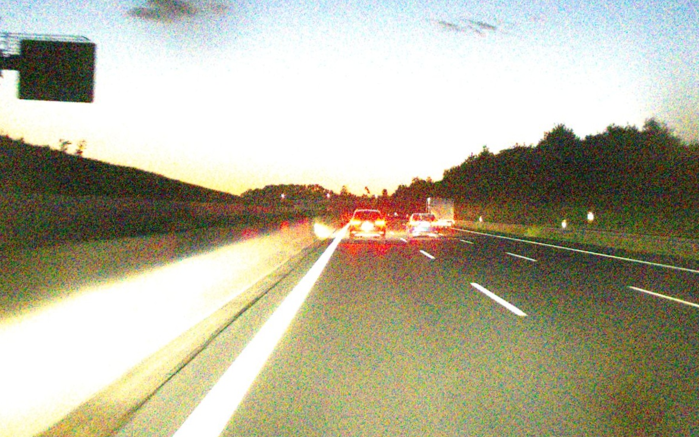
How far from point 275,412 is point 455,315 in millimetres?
7440

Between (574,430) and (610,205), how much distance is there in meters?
68.4

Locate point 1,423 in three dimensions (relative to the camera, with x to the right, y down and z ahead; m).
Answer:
(-2.17, 1.22, 6.10)

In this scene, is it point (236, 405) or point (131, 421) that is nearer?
point (131, 421)

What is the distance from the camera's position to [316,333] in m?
12.3

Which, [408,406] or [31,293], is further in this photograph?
[408,406]

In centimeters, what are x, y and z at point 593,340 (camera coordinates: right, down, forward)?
(303, 144, 1182)

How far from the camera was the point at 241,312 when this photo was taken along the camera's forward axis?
49.7 ft

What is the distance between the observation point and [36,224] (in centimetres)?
1250

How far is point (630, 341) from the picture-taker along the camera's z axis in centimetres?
1178

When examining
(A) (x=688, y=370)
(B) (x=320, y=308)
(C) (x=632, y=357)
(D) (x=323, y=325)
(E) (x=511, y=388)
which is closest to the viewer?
(E) (x=511, y=388)

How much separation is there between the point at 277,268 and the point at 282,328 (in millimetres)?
12790

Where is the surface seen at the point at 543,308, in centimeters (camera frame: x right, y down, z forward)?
(323, 142, 1587)

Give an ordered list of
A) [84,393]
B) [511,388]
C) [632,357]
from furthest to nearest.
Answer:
[632,357] > [511,388] > [84,393]

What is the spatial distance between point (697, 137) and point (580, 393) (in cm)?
7471

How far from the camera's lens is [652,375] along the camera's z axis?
9272 mm

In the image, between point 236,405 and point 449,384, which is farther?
point 449,384

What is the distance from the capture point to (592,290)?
19.5 m

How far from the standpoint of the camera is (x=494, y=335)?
1230 cm

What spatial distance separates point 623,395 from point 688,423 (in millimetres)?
998

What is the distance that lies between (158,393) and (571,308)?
29.7 feet

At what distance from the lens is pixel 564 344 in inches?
449

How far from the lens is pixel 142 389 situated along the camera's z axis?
852 centimetres
